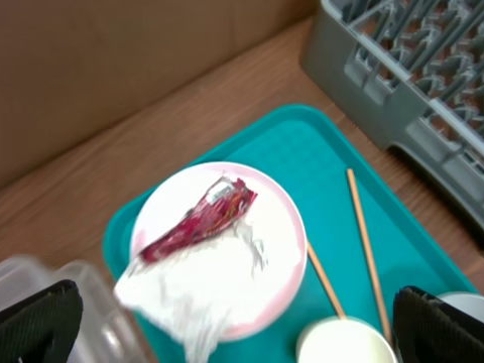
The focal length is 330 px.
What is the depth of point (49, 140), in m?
0.378
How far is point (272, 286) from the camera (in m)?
0.341
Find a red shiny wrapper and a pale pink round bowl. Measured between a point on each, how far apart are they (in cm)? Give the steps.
Red shiny wrapper: pixel (223, 206), depth: about 35.0 cm
Pale pink round bowl: pixel (153, 227), depth: about 35.8 cm
Gap across the image: about 8.0 cm
Depth gap = 35.8 - 35.0 = 0.8 cm
Total distance = sqrt(gap across the image^2 + depth gap^2) = sqrt(8.0^2 + 0.8^2) = 8.0 cm
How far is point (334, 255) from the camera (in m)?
0.357
